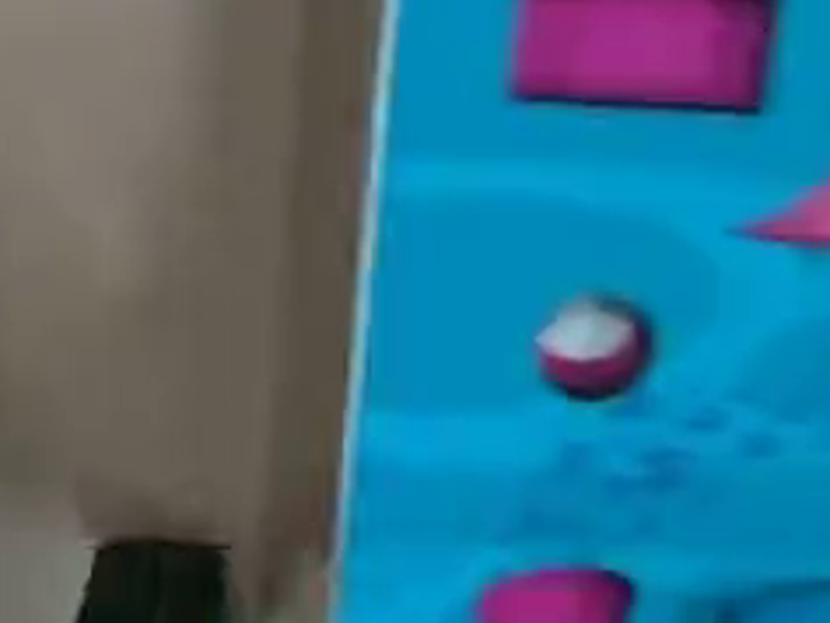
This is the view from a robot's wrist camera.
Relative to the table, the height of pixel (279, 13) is 0 inches.
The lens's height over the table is 5 inches.
